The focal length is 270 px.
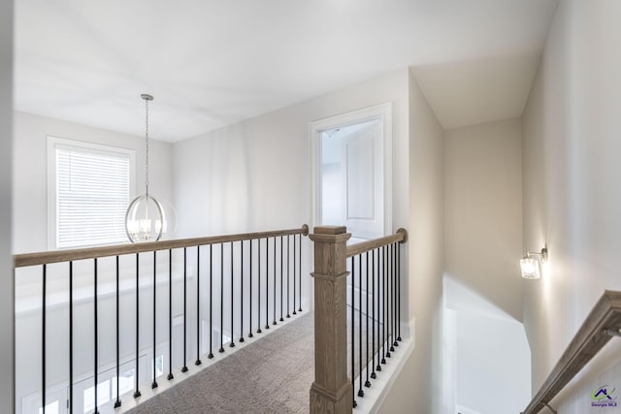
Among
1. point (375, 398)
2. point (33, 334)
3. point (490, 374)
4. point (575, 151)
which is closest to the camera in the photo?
point (575, 151)

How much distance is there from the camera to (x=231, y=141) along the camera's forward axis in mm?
3908

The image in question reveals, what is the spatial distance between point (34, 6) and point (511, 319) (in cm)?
541

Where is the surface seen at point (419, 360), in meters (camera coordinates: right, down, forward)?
(1.07, 1.50, 2.65)

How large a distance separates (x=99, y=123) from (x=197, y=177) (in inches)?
58.5

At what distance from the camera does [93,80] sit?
2611 millimetres

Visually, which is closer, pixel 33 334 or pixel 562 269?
pixel 562 269

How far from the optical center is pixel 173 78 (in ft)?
8.50

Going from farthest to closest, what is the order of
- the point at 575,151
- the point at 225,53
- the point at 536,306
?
the point at 536,306, the point at 225,53, the point at 575,151

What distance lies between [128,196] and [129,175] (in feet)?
1.15

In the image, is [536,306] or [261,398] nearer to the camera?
[261,398]

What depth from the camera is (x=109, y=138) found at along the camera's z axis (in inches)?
165

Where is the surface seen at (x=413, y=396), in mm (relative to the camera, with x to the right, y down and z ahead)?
(966, 1769, 2525)

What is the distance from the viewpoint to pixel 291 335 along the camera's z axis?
2.48m

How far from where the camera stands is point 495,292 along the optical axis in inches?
140

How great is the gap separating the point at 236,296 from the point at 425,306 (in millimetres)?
2419

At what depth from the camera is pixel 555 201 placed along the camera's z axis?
6.21 feet

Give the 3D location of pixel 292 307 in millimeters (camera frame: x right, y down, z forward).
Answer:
(-211, 1187, 3178)

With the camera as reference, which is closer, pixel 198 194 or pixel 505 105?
pixel 505 105

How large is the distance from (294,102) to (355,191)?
126cm

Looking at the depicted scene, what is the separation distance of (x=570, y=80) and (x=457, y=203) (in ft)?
8.10

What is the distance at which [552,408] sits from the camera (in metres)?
1.62

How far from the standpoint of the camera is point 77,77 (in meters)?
2.53
